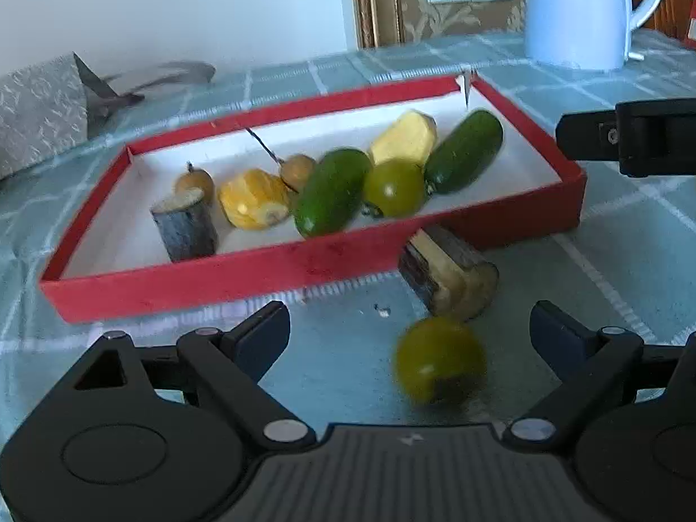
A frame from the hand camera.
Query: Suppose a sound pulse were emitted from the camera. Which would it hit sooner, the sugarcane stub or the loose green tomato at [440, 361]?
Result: the loose green tomato
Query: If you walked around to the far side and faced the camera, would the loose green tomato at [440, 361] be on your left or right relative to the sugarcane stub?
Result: left
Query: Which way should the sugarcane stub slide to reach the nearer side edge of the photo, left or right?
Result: left
